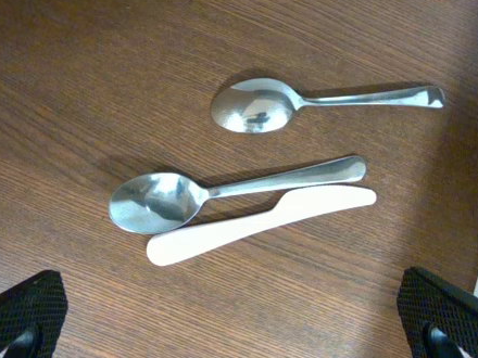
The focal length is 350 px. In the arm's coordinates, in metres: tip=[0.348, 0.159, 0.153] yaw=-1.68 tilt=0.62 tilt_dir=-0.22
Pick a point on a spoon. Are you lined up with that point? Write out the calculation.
Spoon: at (158, 201)
Spot straight below the gripper: (215, 246)
Offset right in the image ≈ -0.041 m
Offset up in the image ≈ 0.032 m
Image right, in the arm's axes = (cos(yaw), sin(yaw)) = (cos(-1.68), sin(-1.68)) = (-0.109, -0.994)
Image up, in the arm's axes = (-sin(yaw), cos(yaw)) = (0.994, -0.109)
Move = offset right * image right + offset up * image up = -0.041 * (-0.109, -0.994) + 0.032 * (0.994, -0.109) = (0.036, 0.037) m
Target = tip + move = (0.348, 0.159) + (0.036, 0.037) = (0.384, 0.196) m
Distance to move = sqrt(0.036^2 + 0.037^2) = 0.052 m
Lined up (within 0.02 m)? 0.052 >= 0.02, so no
